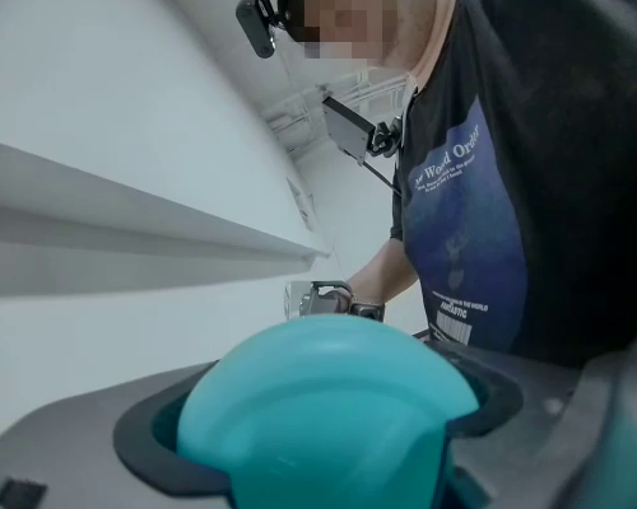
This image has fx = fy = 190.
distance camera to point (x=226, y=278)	680 mm
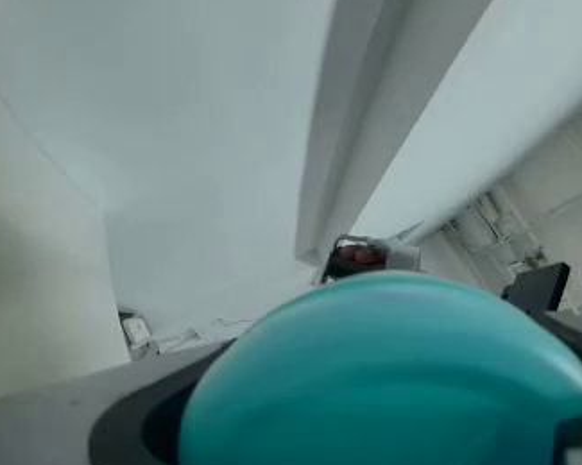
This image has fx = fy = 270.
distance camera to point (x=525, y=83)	444 mm
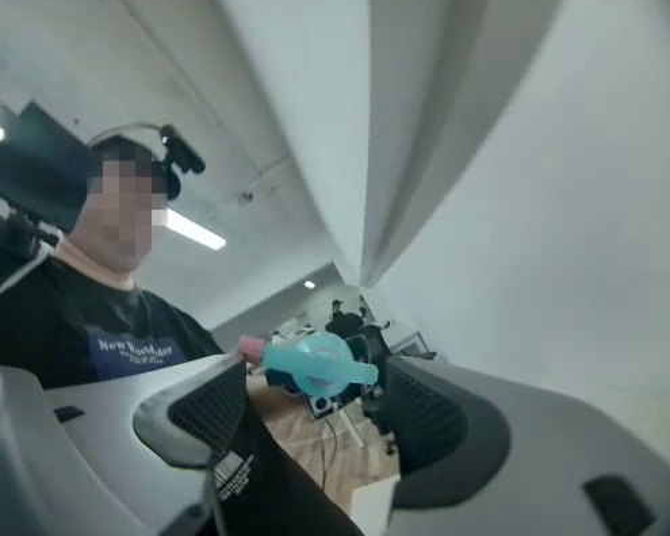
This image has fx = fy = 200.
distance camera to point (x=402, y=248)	1070 mm
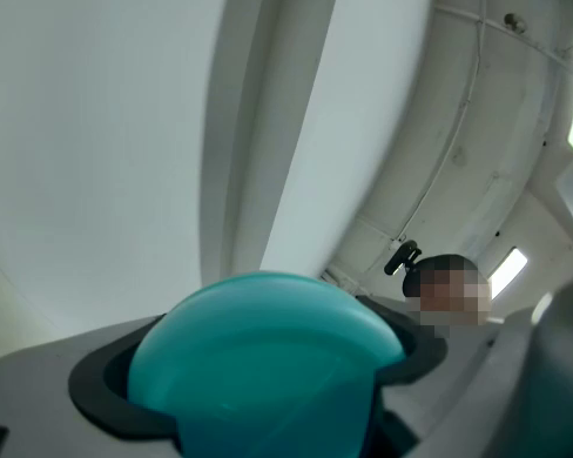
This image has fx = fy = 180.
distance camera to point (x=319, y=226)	946 mm
